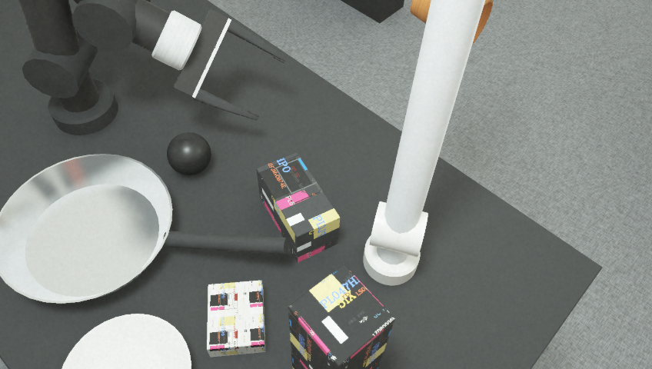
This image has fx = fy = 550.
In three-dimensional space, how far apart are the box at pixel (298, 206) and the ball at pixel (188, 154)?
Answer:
about 7.6 inches
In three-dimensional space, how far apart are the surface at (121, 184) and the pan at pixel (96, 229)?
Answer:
about 3.2 inches
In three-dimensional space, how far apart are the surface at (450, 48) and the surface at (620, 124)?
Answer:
about 75.6 inches
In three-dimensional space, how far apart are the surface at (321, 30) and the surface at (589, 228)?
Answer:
about 52.5 inches
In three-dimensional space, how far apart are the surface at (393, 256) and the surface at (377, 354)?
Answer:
about 6.5 inches
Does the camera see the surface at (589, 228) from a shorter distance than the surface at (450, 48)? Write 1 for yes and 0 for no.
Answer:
0
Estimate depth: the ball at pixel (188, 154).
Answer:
about 31.9 inches
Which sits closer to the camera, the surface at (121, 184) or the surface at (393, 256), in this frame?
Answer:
the surface at (393, 256)
